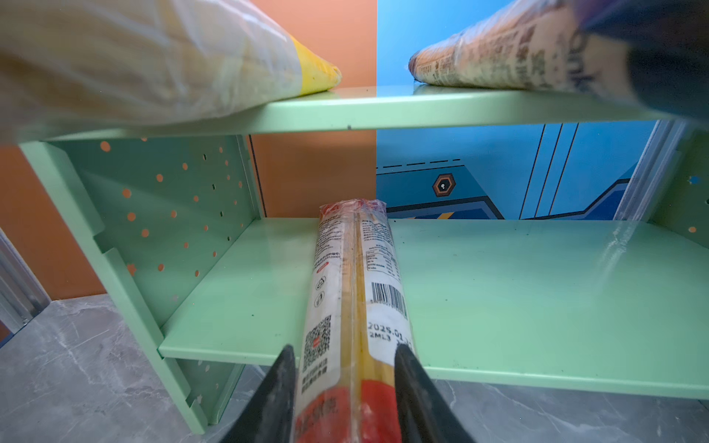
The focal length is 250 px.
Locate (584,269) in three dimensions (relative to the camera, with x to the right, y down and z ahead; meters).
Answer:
(0.223, 0.046, 0.232)

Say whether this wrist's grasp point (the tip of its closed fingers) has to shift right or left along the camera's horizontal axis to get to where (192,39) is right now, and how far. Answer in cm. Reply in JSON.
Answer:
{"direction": "left", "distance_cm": 3.4}

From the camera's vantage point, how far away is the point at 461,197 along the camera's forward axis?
1.630ft

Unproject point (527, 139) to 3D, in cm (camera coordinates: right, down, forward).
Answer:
(34.4, -13.7, 46.8)

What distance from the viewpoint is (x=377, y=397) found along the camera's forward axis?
0.11m

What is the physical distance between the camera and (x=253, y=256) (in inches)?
10.87

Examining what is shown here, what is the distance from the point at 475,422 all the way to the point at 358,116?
29.4 cm

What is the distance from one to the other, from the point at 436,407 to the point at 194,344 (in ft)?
0.61

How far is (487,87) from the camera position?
4.28 inches

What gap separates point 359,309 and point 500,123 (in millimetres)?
116

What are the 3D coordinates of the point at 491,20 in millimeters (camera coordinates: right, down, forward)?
(62, -78, 105)

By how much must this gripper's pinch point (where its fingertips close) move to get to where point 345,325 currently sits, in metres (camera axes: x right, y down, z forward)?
(0.001, 0.007, 0.049)

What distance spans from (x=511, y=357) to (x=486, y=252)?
11.6 cm

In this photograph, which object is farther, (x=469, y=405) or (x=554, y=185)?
(x=554, y=185)

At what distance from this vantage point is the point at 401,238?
0.29 m

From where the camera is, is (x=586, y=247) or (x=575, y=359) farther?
(x=586, y=247)

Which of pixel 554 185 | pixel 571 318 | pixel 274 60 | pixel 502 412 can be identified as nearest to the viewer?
pixel 274 60

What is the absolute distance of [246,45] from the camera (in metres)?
0.08

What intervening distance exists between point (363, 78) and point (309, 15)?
0.10 meters

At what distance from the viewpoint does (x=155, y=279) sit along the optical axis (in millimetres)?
193

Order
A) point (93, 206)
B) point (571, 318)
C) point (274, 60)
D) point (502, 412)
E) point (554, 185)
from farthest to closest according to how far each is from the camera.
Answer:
1. point (554, 185)
2. point (502, 412)
3. point (571, 318)
4. point (93, 206)
5. point (274, 60)

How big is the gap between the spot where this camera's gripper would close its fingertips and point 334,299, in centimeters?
7.0

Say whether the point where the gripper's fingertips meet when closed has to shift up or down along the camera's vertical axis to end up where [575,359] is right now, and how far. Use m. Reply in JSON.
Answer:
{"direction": "down", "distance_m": 0.035}

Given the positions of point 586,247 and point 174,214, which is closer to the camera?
point 174,214

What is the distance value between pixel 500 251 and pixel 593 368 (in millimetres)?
119

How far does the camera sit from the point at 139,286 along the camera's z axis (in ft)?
0.59

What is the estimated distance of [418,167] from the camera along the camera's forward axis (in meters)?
0.46
